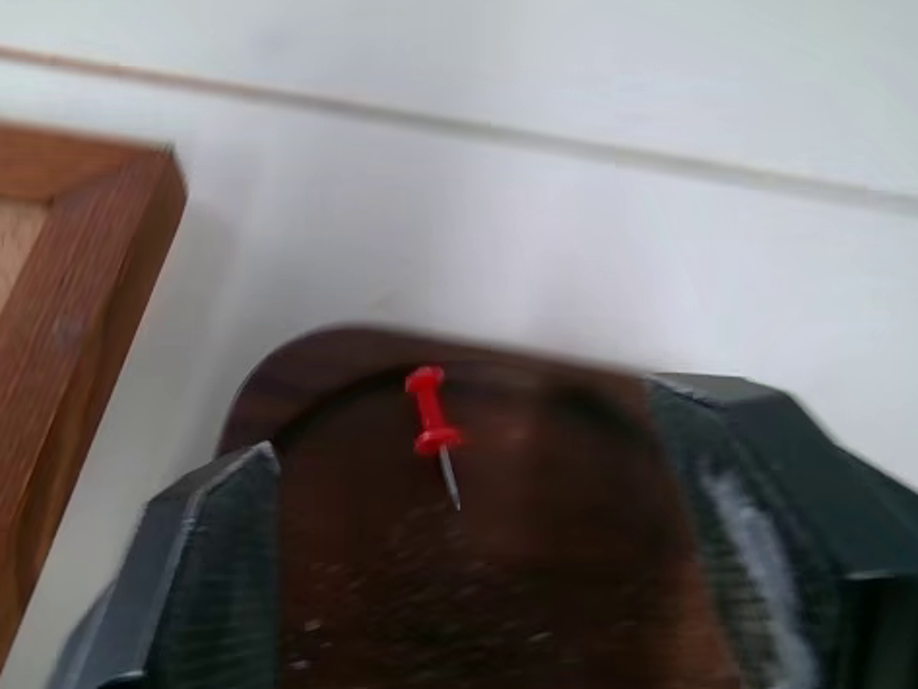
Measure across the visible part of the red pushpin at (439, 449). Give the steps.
Physical size ≈ 2.7 cm
Endpoints: (416, 370), (457, 510)
Apparent size = √((457 - 416)² + (510 - 370)²) = 146 px
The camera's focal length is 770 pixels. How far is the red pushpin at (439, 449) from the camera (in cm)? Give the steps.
Distance from the camera = focal length × physical size / apparent size = 770 × 2.7 / 146 = 14.2 cm
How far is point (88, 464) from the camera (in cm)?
13.5
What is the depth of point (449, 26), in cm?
19.3
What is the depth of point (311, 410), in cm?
13.7
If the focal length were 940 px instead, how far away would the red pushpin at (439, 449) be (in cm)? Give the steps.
Distance from the camera = focal length × physical size / apparent size = 940 × 2.7 / 146 = 17.4 cm
